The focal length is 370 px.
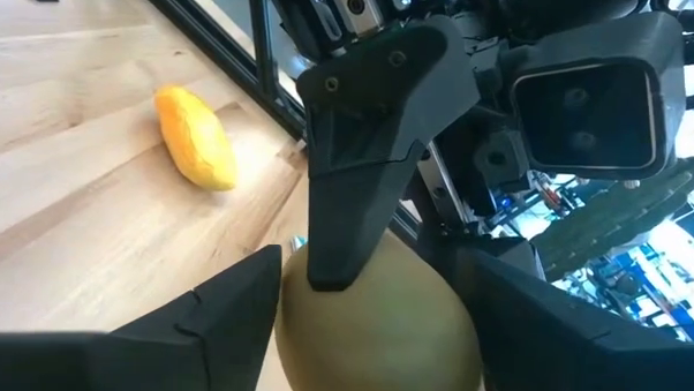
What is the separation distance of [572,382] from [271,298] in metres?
0.065

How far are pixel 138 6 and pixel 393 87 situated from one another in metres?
0.507

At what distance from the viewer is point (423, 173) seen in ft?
0.528

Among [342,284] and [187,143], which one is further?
[187,143]

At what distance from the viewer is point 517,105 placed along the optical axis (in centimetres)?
15.0

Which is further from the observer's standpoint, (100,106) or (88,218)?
(100,106)

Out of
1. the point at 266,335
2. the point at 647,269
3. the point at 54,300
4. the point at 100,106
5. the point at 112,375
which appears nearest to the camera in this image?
the point at 112,375

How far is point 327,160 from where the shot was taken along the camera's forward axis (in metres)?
0.119

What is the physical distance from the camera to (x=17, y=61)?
0.299 m

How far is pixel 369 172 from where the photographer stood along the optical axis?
0.106 metres

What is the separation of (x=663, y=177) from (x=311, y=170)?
0.489 m

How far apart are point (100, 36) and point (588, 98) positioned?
457mm

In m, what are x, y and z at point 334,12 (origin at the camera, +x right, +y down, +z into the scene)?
(-0.005, -0.070, 0.142)

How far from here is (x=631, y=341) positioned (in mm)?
57

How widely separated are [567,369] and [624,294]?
5332 millimetres

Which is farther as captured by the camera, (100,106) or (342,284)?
(100,106)

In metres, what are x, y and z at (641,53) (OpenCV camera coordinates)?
(0.093, -0.045, 0.118)

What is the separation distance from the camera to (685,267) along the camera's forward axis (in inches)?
157.44

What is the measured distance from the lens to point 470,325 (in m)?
0.091

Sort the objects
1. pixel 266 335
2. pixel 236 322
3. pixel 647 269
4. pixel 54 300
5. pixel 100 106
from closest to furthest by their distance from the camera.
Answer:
pixel 236 322 < pixel 266 335 < pixel 54 300 < pixel 100 106 < pixel 647 269

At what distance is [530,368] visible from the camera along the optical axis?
0.237 ft

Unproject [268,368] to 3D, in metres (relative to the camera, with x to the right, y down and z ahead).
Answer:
(-0.063, 0.138, 0.296)

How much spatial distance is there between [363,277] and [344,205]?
0.021m
